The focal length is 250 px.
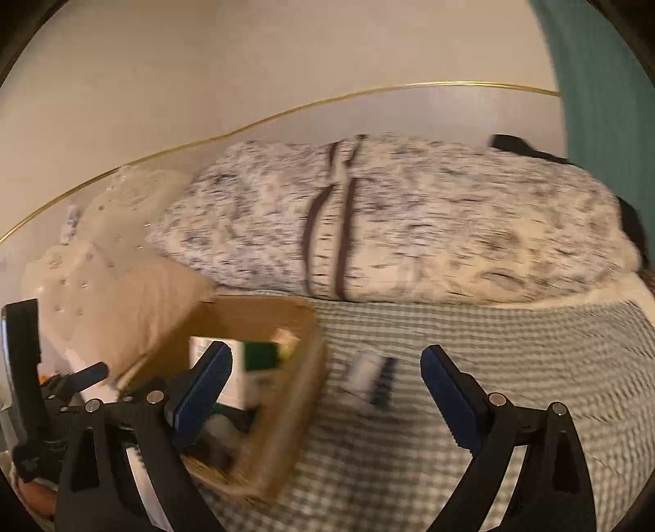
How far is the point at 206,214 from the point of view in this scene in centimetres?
76.2

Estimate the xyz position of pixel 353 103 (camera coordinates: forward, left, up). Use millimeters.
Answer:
(1072, -130, 875)

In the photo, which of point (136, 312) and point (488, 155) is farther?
point (488, 155)

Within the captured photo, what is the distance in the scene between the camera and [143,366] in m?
0.279

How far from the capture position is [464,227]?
1.563 feet

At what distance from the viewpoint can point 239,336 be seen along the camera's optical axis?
45.8 centimetres

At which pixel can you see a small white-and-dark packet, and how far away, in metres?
(371,379), 0.362 metres

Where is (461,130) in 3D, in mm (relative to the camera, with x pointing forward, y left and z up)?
(907, -619, 667)

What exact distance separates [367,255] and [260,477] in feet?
1.505

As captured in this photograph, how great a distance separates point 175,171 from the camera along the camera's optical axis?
1195 mm

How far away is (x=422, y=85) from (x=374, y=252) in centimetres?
97.0

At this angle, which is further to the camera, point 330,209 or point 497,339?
point 330,209

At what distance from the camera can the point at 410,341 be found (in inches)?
16.96

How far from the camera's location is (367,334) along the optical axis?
0.468 m

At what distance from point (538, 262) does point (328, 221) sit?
19.47 inches

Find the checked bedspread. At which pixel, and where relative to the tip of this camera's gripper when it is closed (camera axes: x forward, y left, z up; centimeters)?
(511,368), offset (18.3, -30.0, -11.6)

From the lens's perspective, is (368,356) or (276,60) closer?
(368,356)

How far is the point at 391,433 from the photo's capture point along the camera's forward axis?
287 mm

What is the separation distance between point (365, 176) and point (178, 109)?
1.389 m
